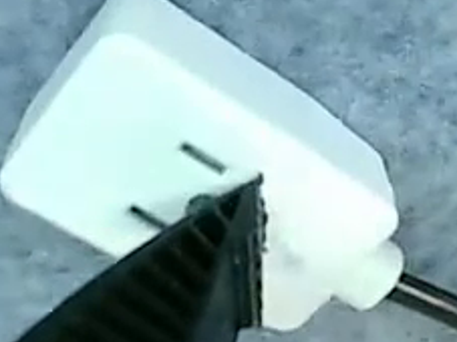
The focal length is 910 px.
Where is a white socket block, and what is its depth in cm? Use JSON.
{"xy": [156, 117], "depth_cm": 11.9}
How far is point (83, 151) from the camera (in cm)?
12.2
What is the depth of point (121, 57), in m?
0.114
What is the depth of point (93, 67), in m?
0.115
